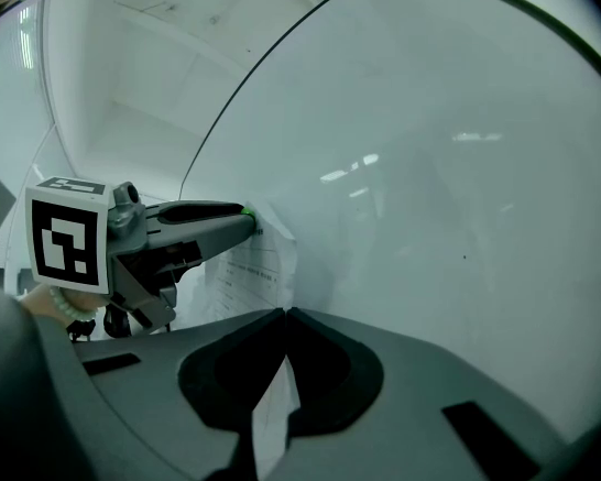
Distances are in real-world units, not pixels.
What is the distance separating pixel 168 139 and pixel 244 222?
3.54 metres

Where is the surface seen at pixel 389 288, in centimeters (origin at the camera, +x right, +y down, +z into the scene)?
(4.8, 2.6, 8.4)

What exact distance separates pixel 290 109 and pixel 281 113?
0.70 inches

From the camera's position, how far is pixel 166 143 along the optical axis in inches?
84.37

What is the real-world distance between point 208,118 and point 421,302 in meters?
3.41

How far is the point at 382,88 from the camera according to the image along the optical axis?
92mm

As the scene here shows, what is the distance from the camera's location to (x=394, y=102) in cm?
8.6

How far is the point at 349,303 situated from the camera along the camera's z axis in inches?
4.14

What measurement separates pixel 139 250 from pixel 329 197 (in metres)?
0.15

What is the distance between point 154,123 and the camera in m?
1.90

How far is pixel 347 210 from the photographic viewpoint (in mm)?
107

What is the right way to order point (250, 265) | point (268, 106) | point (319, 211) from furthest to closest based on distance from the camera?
point (268, 106)
point (250, 265)
point (319, 211)

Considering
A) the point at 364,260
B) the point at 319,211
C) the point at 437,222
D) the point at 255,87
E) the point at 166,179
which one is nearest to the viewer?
the point at 437,222

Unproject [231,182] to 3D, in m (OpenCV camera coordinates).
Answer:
(-0.116, -0.098, 0.255)

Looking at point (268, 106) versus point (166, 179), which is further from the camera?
point (166, 179)

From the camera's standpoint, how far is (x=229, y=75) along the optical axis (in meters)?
1.50

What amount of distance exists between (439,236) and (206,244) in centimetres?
16.8

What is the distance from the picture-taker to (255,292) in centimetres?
15.2

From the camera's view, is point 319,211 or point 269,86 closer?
point 319,211

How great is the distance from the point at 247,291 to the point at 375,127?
0.18 m

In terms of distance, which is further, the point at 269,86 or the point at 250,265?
the point at 269,86

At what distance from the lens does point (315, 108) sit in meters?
0.14

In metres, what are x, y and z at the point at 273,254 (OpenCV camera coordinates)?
(-0.023, 0.013, 0.144)
